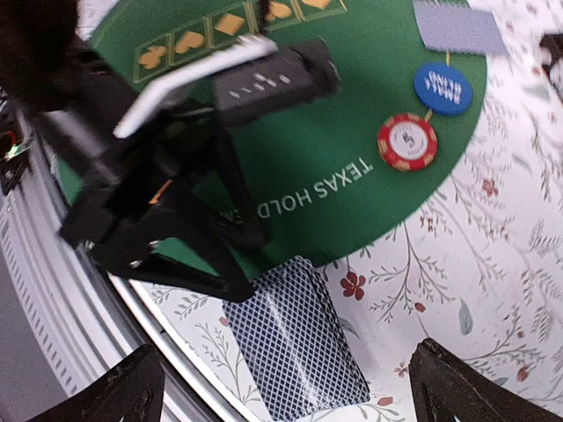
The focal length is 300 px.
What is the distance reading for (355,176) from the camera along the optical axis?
202 mm

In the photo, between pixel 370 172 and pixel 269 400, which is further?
pixel 370 172

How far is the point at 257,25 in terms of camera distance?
0.249m

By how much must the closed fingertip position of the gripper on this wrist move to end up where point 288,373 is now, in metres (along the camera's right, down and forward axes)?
(0.002, 0.046, 0.069)

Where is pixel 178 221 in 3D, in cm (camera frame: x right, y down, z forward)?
(-4.3, 0.5, 11.8)

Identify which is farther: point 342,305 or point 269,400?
point 342,305

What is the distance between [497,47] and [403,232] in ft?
0.651

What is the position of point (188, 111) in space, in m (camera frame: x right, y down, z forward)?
(-0.048, -0.050, 0.142)

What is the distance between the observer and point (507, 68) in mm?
192

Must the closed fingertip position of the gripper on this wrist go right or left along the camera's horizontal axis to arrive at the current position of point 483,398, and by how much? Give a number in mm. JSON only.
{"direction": "right", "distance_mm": 49}

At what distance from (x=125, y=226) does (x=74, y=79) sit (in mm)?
76

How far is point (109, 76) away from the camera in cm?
12.5

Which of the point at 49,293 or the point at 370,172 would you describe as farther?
the point at 49,293

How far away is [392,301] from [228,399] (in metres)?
0.152

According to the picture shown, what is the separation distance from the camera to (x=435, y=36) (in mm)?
206

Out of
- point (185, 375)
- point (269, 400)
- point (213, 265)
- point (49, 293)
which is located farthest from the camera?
point (49, 293)

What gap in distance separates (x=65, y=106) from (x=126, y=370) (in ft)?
0.389

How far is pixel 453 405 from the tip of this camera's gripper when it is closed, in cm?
5.7

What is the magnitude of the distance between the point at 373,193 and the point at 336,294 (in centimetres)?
7.2

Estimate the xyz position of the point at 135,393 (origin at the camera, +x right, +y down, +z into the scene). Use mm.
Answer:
(-47, 58, 75)

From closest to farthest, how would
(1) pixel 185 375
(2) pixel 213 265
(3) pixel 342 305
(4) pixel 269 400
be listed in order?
(2) pixel 213 265, (4) pixel 269 400, (3) pixel 342 305, (1) pixel 185 375

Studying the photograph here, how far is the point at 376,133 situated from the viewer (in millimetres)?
204

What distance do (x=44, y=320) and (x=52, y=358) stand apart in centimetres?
4.2

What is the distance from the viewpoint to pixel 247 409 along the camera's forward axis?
186 millimetres

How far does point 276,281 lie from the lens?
17.9 centimetres

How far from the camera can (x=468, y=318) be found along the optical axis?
0.168 meters

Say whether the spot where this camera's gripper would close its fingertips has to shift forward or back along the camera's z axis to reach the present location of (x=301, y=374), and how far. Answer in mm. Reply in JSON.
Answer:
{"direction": "forward", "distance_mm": 66}
